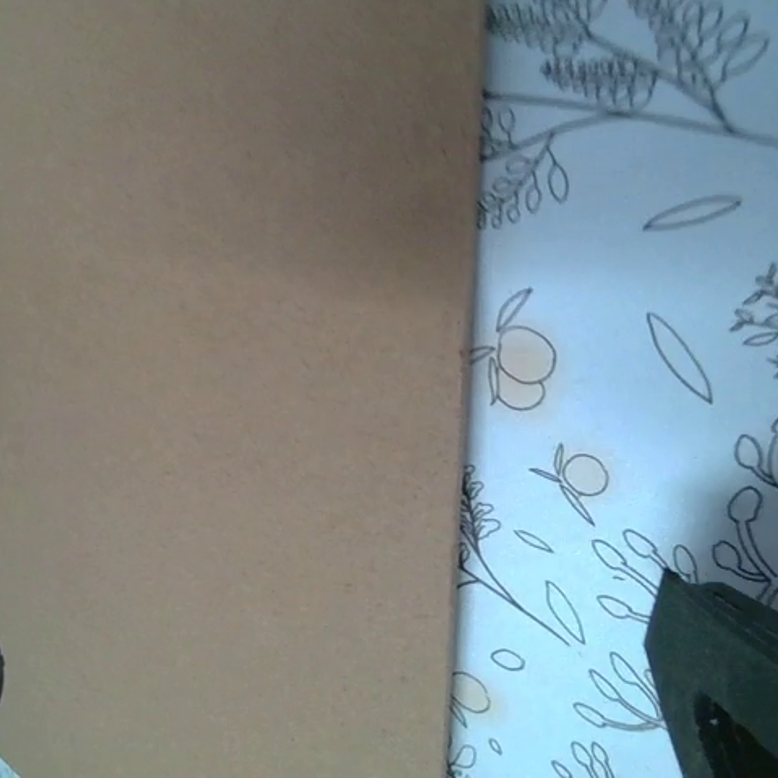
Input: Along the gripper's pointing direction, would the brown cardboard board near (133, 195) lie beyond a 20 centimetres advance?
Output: no
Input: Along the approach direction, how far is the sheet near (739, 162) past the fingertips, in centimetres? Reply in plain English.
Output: The fingertips would draw level with the sheet near (739, 162) after a forward move of 1.6 centimetres.
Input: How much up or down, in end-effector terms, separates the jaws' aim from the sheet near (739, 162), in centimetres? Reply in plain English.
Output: Looking through the wrist camera, the vertical separation between the gripper's forward line and the sheet near (739, 162) is 6.1 centimetres up.
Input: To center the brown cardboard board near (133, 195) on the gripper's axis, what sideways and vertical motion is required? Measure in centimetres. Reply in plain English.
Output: The alignment correction needed for the brown cardboard board near (133, 195) in the end effector's frame is 4.3 centimetres to the left and 4.6 centimetres up.
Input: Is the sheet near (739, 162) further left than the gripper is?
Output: no
